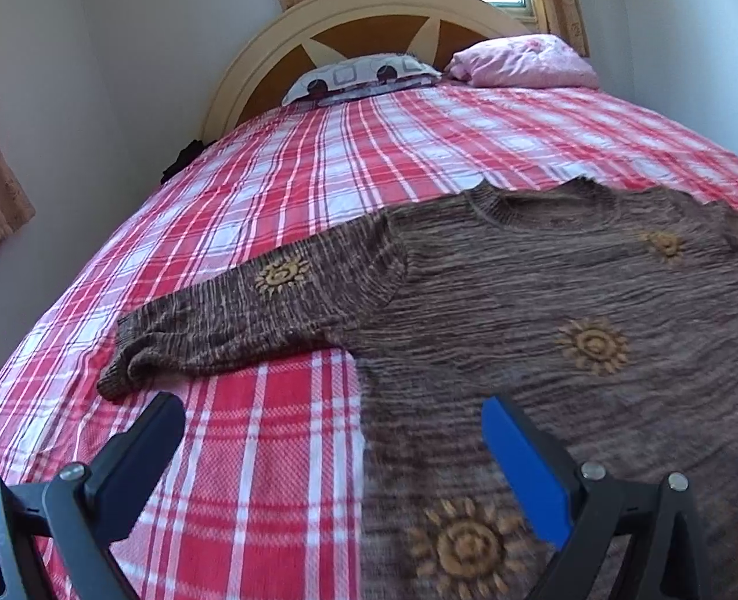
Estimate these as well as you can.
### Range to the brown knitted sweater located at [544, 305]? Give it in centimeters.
Close to 23.6 cm.

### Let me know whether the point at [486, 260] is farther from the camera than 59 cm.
No.

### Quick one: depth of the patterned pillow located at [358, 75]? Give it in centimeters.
I'd estimate 116.3 cm.

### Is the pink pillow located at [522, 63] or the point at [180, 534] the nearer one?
The point at [180, 534], I think.

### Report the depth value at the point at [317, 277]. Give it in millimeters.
Around 319 mm.

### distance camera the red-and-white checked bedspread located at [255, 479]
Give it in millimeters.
Maybe 177 mm.

